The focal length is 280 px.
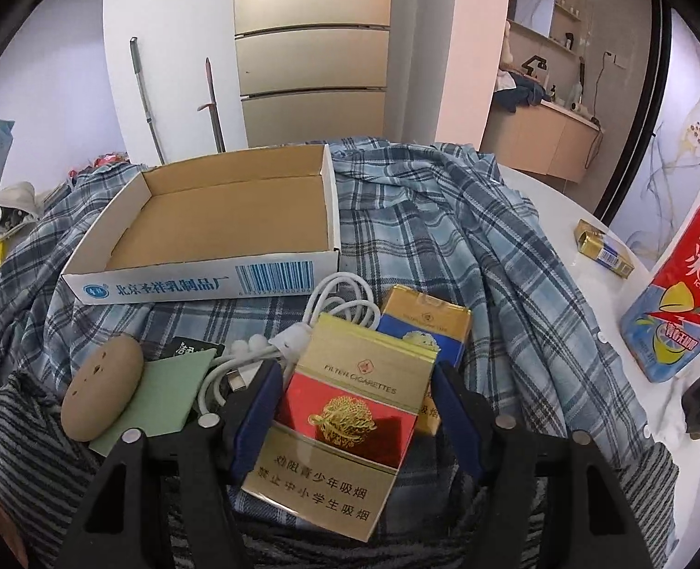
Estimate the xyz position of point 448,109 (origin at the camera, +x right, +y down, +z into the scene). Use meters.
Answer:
(0.409, -0.733, 0.972)

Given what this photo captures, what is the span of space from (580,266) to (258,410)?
331mm

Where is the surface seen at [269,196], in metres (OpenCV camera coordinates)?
(-0.084, -0.093, 0.279)

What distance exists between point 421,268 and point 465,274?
35 millimetres

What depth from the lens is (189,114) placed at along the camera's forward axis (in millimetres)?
1170

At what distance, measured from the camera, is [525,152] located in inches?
43.62

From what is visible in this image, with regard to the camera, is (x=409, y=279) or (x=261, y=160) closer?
(x=409, y=279)

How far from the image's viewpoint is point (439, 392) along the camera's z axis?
101mm

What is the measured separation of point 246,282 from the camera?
0.176 metres

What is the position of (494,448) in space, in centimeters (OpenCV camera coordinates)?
(4.1, 4.6, 6.2)

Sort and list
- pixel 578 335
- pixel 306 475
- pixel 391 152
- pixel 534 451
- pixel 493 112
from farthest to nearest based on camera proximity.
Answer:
pixel 493 112 → pixel 391 152 → pixel 578 335 → pixel 306 475 → pixel 534 451

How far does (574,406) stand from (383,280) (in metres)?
0.160

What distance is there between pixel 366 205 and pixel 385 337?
0.619ft

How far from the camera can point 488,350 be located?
153 millimetres

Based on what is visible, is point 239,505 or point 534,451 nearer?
point 534,451

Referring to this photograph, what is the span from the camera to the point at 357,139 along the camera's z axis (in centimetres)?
39.7

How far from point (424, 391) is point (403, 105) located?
1641mm

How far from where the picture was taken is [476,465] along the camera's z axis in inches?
2.39

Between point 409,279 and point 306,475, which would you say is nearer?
point 306,475

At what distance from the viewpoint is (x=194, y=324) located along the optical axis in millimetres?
177

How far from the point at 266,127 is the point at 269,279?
0.962 m

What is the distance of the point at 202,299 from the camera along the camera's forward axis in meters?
0.185

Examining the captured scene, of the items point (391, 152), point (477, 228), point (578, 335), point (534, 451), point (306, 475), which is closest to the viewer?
point (534, 451)
